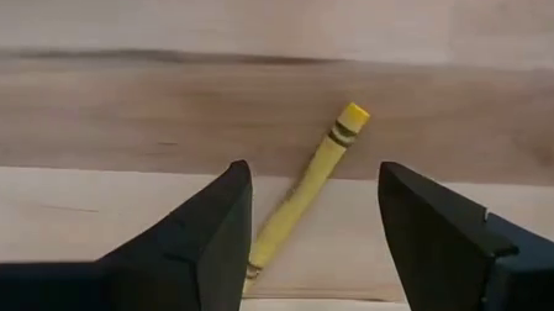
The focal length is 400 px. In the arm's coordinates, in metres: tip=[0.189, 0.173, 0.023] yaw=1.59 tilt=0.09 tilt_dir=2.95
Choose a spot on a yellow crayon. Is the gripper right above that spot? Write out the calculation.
Yellow crayon: pixel (348, 124)
Going straight down, the gripper lands at: (312, 135)
Error right in the picture ≈ 0.013 m
Error up in the picture ≈ 0.005 m
Picture right, in the arm's axes = (cos(yaw), sin(yaw)) = (cos(1.59), sin(1.59)) = (-0.019, 1.000)
Picture up, in the arm's axes = (-sin(yaw), cos(yaw)) = (-1.000, -0.019)
Move = error right * picture right + error up * picture up = 0.013 * (-0.019, 1.000) + 0.005 * (-1.000, -0.019) = (-0.005, 0.013) m
New position = tip + move = (0.189, 0.173) + (-0.005, 0.013) = (0.184, 0.186) m
Length of the move = sqrt((-0.005)^2 + 0.013^2) = 0.014 m
Lined up (within 0.02 m)? 0.014 < 0.02, so yes
